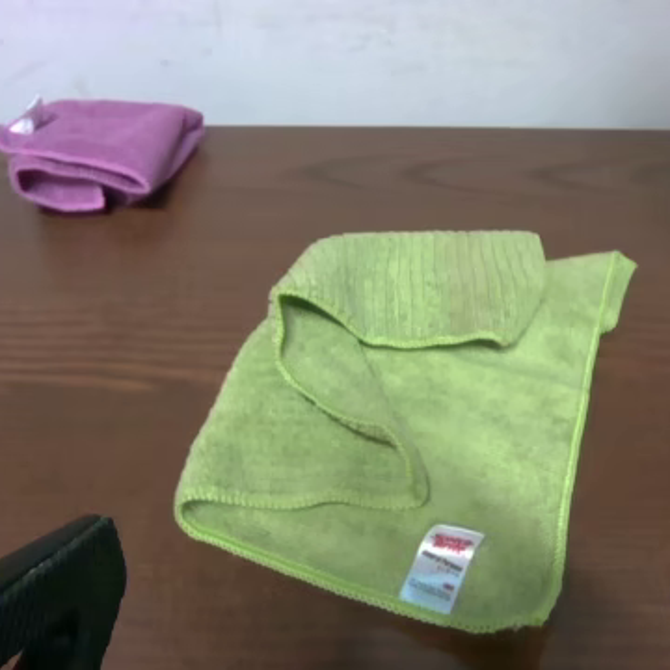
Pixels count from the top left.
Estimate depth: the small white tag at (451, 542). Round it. 10 inches
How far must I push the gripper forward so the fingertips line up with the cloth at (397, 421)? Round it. 7 inches
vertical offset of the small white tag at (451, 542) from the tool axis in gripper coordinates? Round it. down: 5 inches
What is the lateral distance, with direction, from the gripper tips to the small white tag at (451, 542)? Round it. right: 1 inch
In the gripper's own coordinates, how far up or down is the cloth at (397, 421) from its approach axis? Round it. down: 4 inches
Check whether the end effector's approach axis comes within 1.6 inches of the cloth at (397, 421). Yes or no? no
